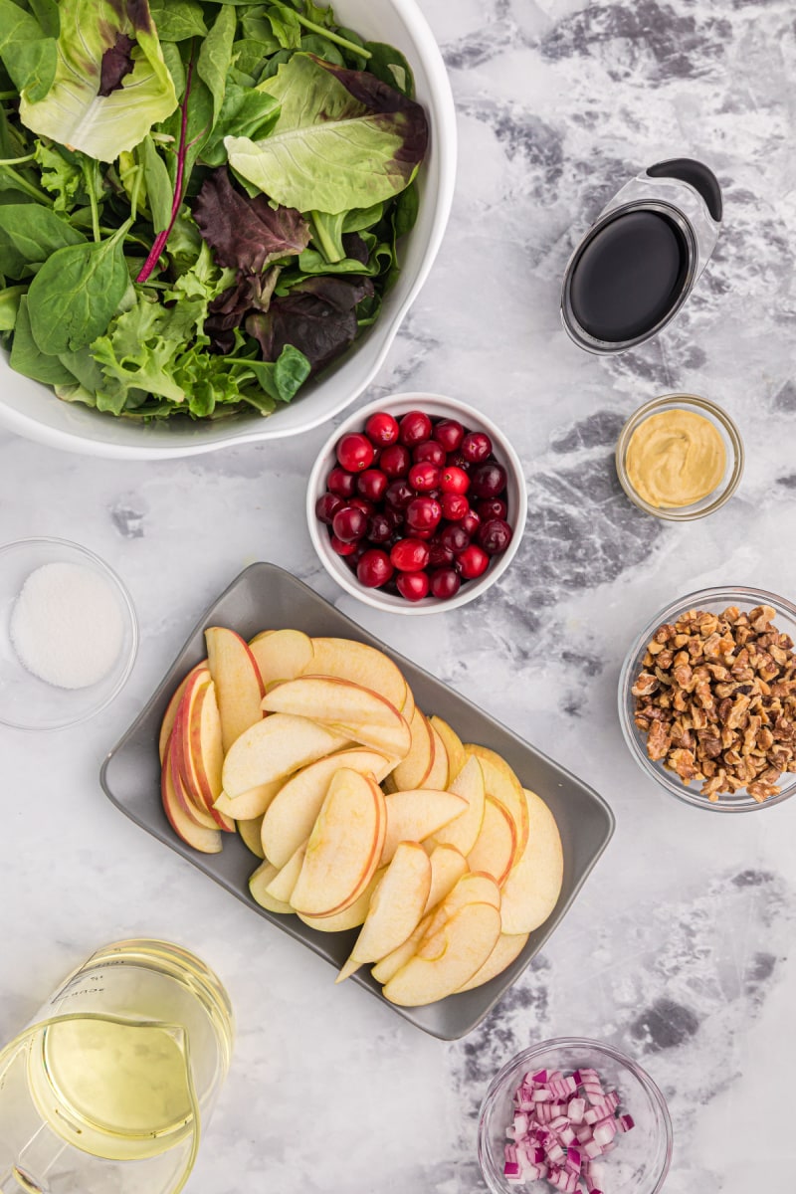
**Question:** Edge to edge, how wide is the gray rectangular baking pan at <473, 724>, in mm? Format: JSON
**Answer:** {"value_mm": 140}

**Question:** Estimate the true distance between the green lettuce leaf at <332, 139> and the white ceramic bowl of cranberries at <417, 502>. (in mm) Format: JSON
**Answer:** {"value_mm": 160}

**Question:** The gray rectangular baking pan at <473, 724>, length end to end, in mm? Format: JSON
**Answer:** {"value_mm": 221}

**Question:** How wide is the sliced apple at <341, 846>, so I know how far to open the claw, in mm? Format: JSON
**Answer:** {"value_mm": 33}

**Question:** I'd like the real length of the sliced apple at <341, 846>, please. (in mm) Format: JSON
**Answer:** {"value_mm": 66}

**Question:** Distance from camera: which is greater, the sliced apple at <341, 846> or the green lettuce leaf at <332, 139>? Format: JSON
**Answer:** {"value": "sliced apple"}

